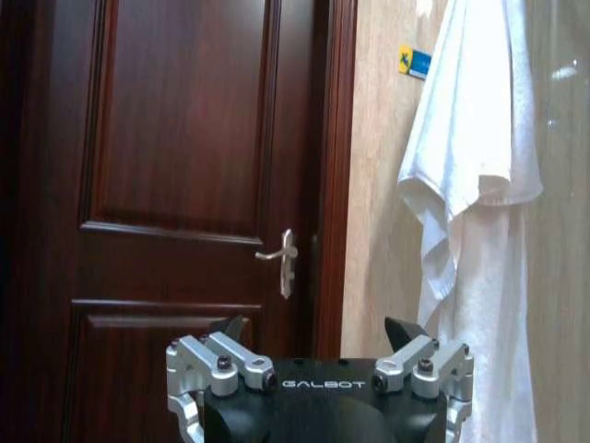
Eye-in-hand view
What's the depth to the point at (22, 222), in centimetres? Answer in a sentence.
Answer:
Looking through the camera, the point at (22, 222) is about 64.0 cm away.
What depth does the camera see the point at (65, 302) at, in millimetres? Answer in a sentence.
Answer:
Looking through the camera, the point at (65, 302) is about 668 mm away.
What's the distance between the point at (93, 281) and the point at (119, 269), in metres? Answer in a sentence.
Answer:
A straight line from the point at (93, 281) to the point at (119, 269) would be 0.055 m long.
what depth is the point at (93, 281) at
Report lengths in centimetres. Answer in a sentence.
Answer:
Relative to the camera, the point at (93, 281) sits at a depth of 68.7 cm.
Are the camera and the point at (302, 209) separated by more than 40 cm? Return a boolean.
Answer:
true
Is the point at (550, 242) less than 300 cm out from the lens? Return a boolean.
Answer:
true
